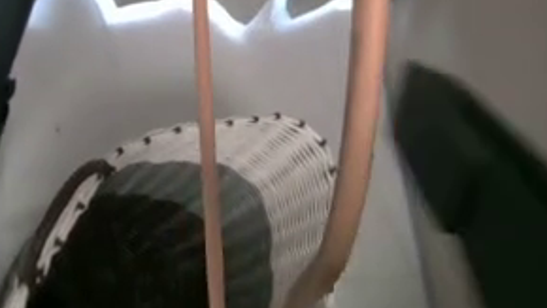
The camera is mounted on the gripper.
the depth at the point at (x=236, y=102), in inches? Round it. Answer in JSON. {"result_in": 48}
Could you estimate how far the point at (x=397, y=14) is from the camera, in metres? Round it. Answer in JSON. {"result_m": 1.40}
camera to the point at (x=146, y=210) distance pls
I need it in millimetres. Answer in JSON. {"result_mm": 960}
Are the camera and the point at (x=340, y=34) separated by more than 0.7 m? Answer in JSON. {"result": true}
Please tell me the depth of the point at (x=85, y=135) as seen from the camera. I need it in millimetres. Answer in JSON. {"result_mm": 1053}
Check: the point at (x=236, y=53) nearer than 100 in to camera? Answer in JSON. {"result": true}
